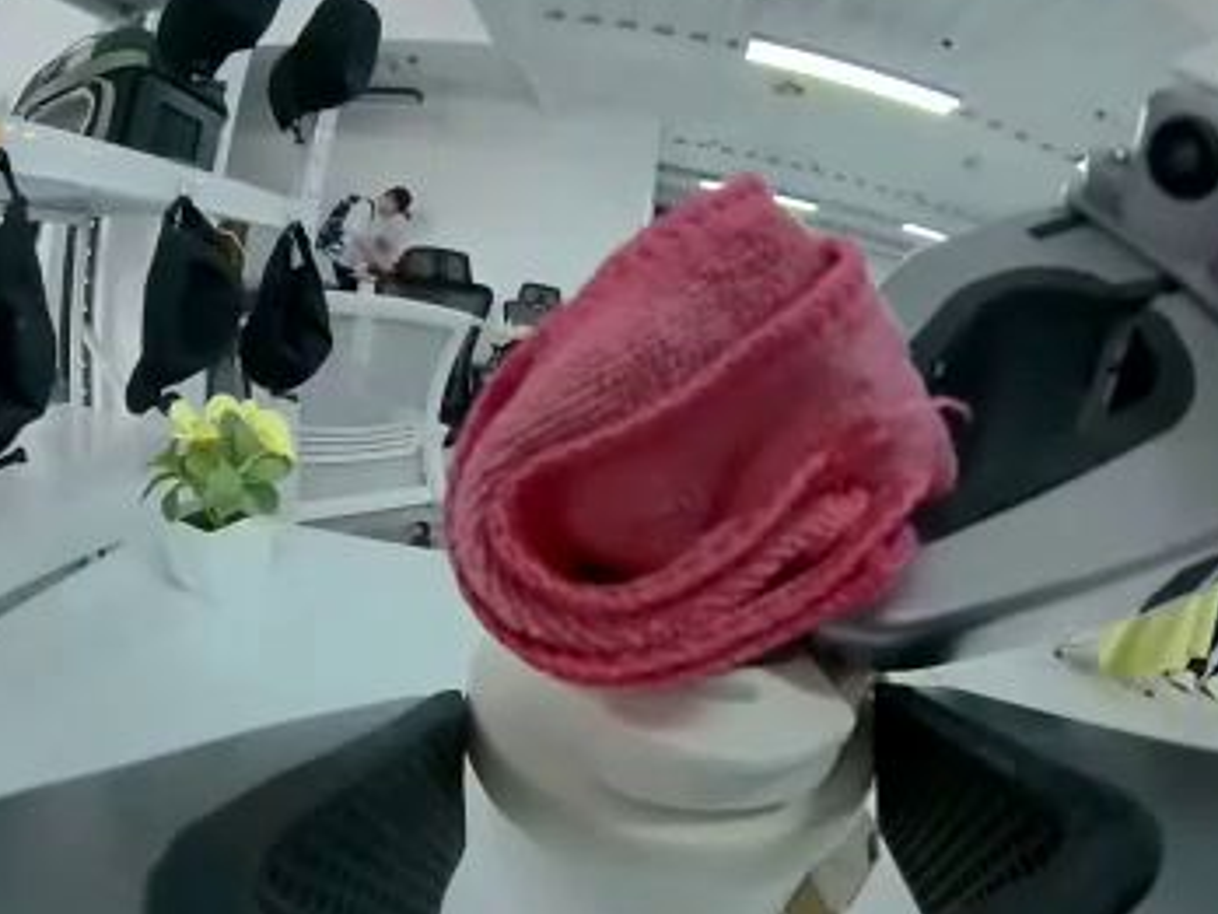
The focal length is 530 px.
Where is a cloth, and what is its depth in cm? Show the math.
Position in the image: (694, 474)
Opposite edges: (457, 566), (900, 340)
Size in the image = √((900 - 457)² + (566 - 340)²) = 497 px
Actual size ≈ 8.3 cm
Depth = focal length × actual size / size in the image = 530 × 8.3 / 497 = 8.9 cm
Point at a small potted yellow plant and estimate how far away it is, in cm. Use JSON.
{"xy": [218, 481], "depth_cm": 31.1}
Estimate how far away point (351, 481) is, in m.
1.105
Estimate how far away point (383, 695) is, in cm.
30.1
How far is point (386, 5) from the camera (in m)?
2.998
